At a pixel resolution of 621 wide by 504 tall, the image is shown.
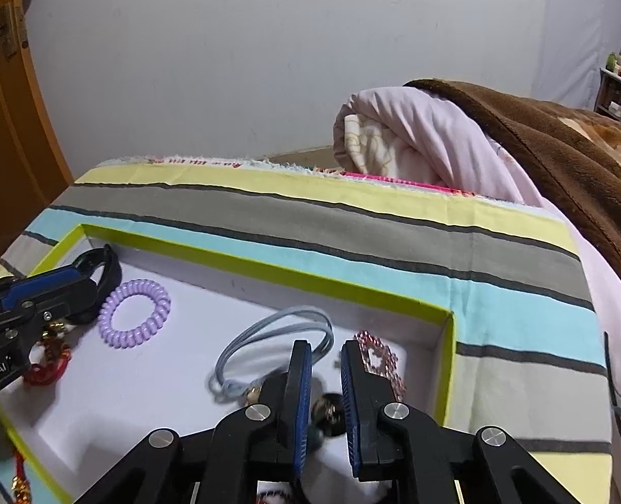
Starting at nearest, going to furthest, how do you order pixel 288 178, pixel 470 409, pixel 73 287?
pixel 470 409
pixel 73 287
pixel 288 178

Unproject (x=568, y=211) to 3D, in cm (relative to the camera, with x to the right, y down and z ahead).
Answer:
(32.7, -5.9, 30.1)

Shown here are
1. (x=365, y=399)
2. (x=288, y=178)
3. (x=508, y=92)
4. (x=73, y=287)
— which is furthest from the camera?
(x=508, y=92)

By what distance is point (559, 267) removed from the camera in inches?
7.08

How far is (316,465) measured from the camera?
0.369 ft

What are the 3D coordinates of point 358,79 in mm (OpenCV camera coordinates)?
(175, -666, 1069)

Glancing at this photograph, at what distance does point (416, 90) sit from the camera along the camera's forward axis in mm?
471

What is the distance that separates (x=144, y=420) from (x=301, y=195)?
0.200 metres

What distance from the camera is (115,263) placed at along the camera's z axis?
19.5 centimetres

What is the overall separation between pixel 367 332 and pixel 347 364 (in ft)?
0.188

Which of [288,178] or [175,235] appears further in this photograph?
[288,178]

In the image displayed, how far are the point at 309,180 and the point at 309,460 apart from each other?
0.718 ft

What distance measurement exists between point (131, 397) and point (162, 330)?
4.5 cm

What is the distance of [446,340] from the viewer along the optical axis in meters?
0.127

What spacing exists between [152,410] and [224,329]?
6.2 cm

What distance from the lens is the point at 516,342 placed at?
0.470 ft

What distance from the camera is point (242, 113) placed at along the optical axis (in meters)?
1.090

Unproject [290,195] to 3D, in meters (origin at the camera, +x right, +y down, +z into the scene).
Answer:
(-0.017, -0.047, 0.257)

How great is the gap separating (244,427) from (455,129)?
1.398ft

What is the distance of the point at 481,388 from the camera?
0.423 feet

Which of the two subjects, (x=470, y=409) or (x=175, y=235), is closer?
(x=470, y=409)

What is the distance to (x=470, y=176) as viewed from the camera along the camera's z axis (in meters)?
0.336

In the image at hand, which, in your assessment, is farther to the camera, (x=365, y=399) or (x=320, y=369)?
(x=320, y=369)
